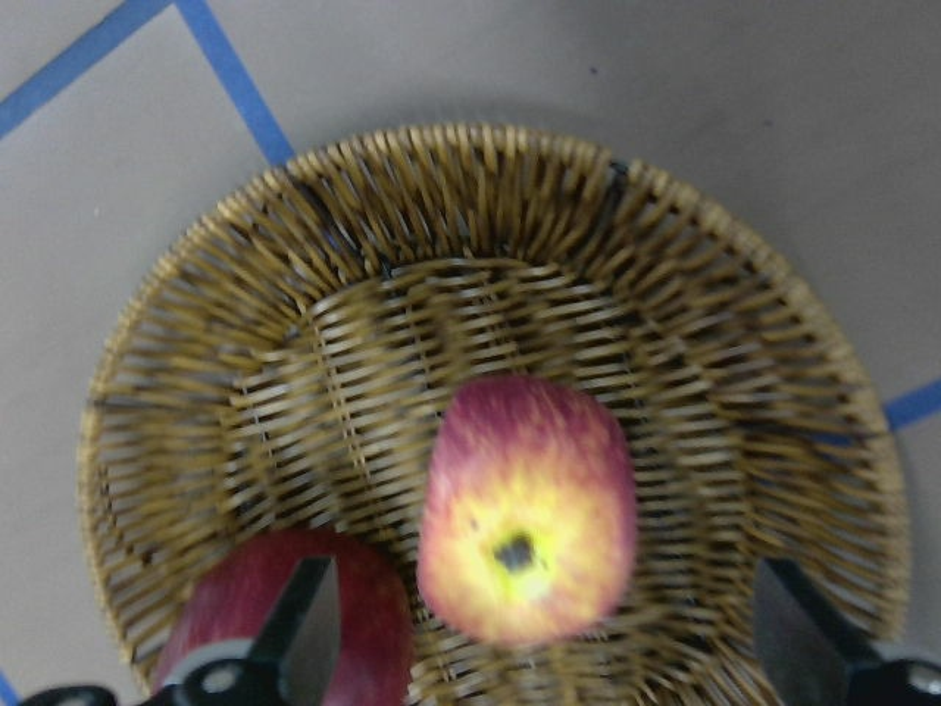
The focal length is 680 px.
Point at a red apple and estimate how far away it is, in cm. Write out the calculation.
Location: (527, 540)
Endpoints: (513, 644), (550, 382)
Size in pixels = √((550 - 513)² + (644 - 382)²) = 265 px
True size ≈ 6.8 cm
Distance from the camera = focal length × true size / size in pixels = 680 × 6.8 / 265 = 17.4 cm
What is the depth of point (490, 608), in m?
0.170
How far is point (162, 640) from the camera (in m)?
0.229
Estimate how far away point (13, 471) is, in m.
0.260
